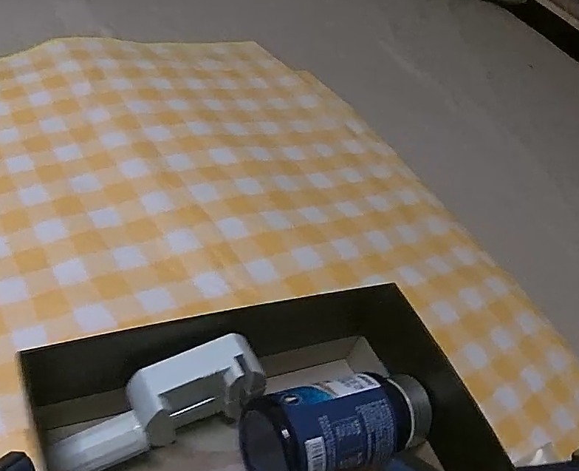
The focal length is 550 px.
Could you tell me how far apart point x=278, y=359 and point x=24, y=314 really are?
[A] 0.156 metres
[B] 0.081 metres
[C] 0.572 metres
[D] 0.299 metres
[A] 0.156 metres
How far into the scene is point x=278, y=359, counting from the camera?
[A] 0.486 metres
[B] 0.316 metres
[B] 0.316 metres
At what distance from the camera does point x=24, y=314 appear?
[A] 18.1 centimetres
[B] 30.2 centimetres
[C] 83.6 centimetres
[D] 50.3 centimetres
[B] 30.2 centimetres
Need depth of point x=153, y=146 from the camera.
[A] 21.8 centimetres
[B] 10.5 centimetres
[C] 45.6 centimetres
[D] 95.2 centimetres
[C] 45.6 centimetres
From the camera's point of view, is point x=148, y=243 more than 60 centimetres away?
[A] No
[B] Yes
[A] No
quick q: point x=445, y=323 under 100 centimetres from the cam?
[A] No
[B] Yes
[B] Yes
